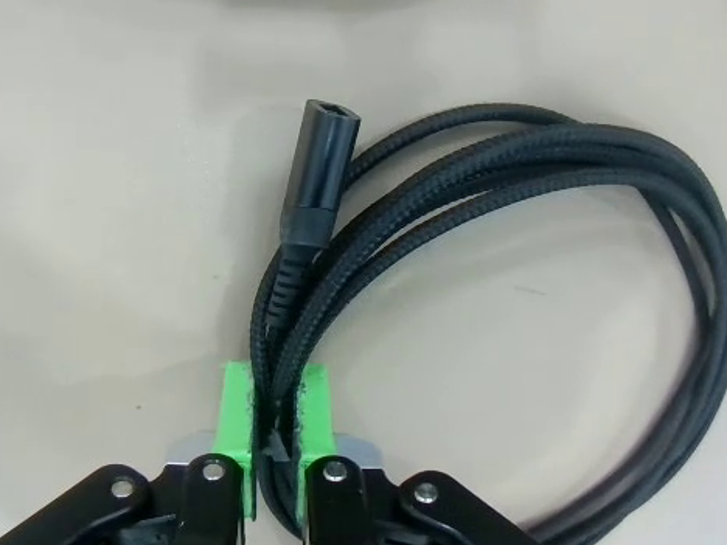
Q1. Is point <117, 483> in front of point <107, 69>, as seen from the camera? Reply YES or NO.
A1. YES.

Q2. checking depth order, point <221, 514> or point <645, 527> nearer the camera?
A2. point <221, 514>

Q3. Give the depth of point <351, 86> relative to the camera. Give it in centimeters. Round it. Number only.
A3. 13

